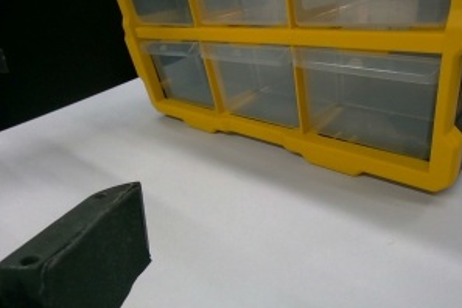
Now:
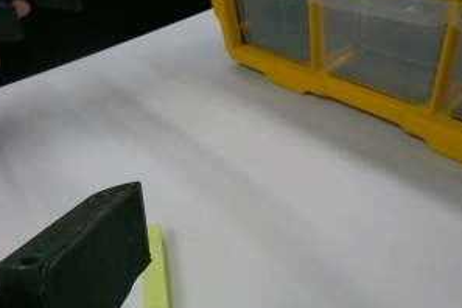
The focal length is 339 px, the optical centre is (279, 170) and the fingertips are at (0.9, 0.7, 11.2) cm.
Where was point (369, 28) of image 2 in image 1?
[264, 76]
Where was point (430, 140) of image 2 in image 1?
[305, 155]
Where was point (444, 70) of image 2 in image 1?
[301, 98]
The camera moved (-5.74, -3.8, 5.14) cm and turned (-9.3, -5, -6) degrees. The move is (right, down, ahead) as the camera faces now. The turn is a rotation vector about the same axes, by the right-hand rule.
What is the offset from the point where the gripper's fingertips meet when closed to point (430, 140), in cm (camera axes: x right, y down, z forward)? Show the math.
Same point in image 1: (305, 155)
Lens distortion: small
Without the rotation = (305, 155) rotated by (9.3, 5, 6) degrees = (340, 103)
Disparity in x = 340 - 430 = -90 px
Pixels from centre = 340 - 279 = 61 px
Depth = (focal length * move right - pixels from centre * move ahead) / disparity = (339 * (-5.74) - 61 * 5.14) / (-90) = (-1945.86 - 313.54) / (-90) = -2259.4 / (-90) = 25.1 cm
Right of the camera = (x - centre x) * depth / focal length = (430 - 279) * 25.1 / 339 = 11.2 cm
Down from the camera = (y - centre y) * depth / focal length = (140 - 170) * 25.1 / 339 = -2.2 cm
From the fingertips = (right, down, depth) - fingertips = (11.2, -2.2, 25.1) - (0.9, 0.7, 11.2) = (10.3, -2.9, 13.9) cm
Would the fingertips close on that exact spot? no
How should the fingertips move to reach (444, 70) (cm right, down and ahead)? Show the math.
Same point in image 1: (301, 98)
Lens distortion: small
Without the rotation = (301, 98) rotated by (9.3, 5, 6) degrees = (344, 41)
Disparity in x = 344 - 444 = -100 px
Pixels from centre = 344 - 279 = 65 px
Depth = (focal length * move right - pixels from centre * move ahead) / disparity = (339 * (-5.74) - 65 * 5.14) / (-100) = (-1945.86 - 334.1) / (-100) = -2279.96 / (-100) = 22.8 cm
Right of the camera = (x - centre x) * depth / focal length = (444 - 279) * 22.8 / 339 = 11.1 cm
Down from the camera = (y - centre y) * depth / focal length = (70 - 170) * 22.8 / 339 = -6.7 cm
From the fingertips = (right, down, depth) - fingertips = (11.1, -6.7, 22.8) - (0.9, 0.7, 11.2) = (10.2, -7.4, 11.6) cm
Would the fingertips close on that exact spot? no
